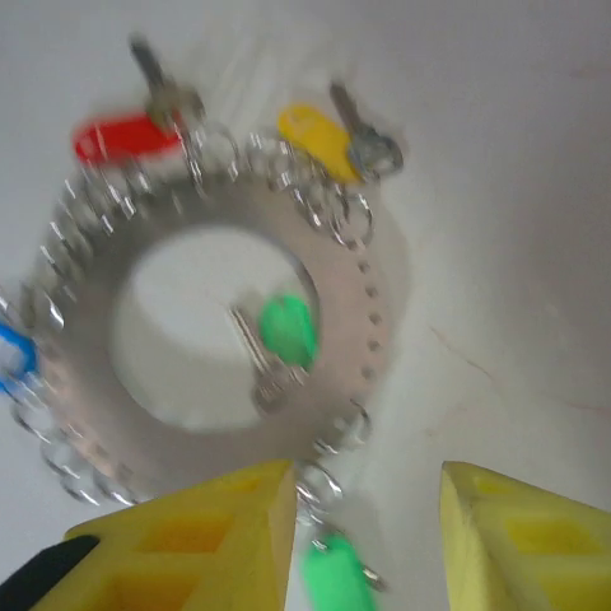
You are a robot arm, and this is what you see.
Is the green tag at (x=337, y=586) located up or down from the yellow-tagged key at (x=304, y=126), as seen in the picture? down
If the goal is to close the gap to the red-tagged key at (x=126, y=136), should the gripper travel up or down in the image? up
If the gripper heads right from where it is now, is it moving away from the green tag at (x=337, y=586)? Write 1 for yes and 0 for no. 1
